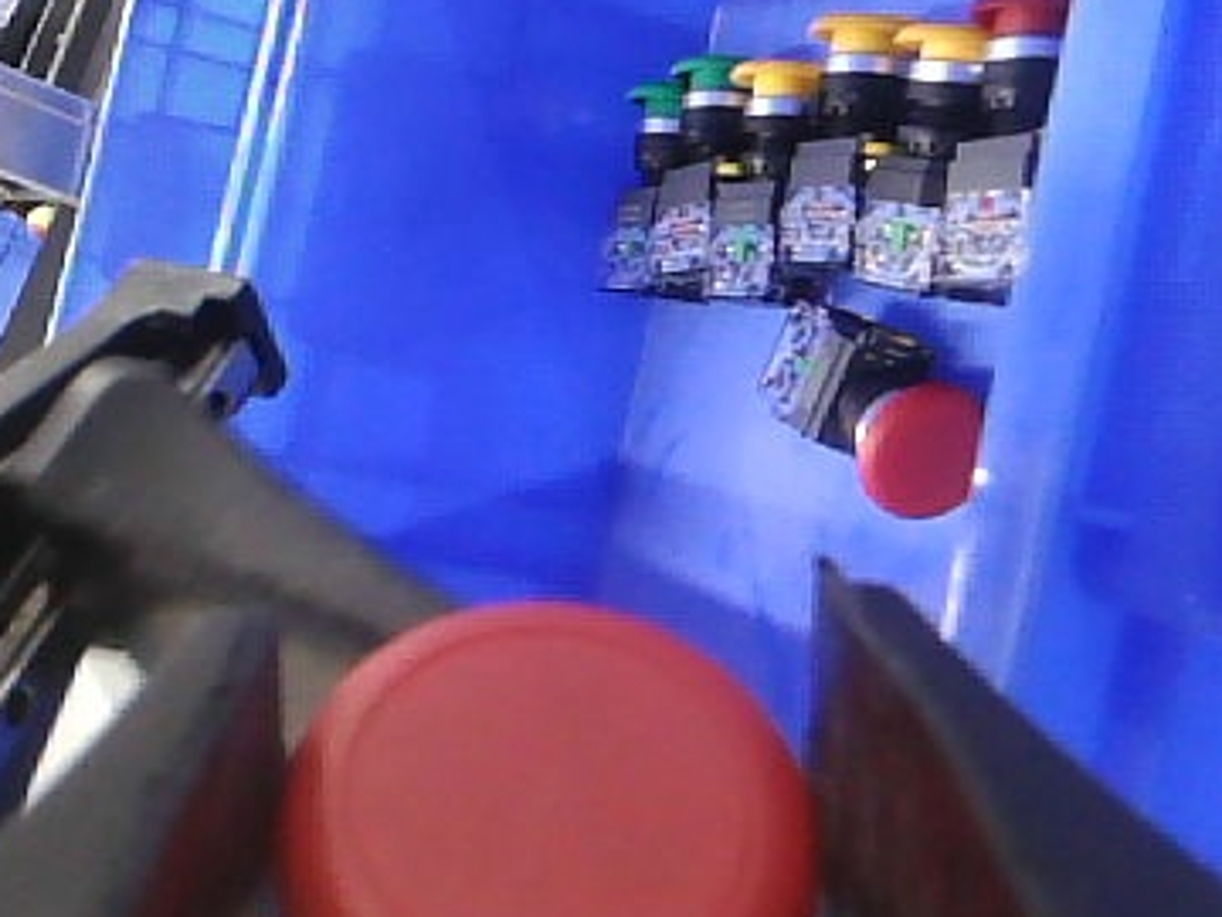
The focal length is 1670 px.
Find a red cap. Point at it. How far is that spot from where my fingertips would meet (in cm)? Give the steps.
Where the fingertips would meet: at (558, 725), depth ≈ 11.7 cm
Red cap: at (544, 833), depth ≈ 10.2 cm
Forward = object depth − fingertip depth = 10.2 − 11.7 = -1.5 cm
Right of the fingertips ≈ -0.1 cm
Down from the fingertips ≈ 0.3 cm
Total distance = √(forward² + right² + down²) = √((-1.5)² + (-0.1)² + 0.3²) = 1.5 cm
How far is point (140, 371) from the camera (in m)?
0.19
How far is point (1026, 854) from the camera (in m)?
0.08
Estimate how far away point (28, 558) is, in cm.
17.8
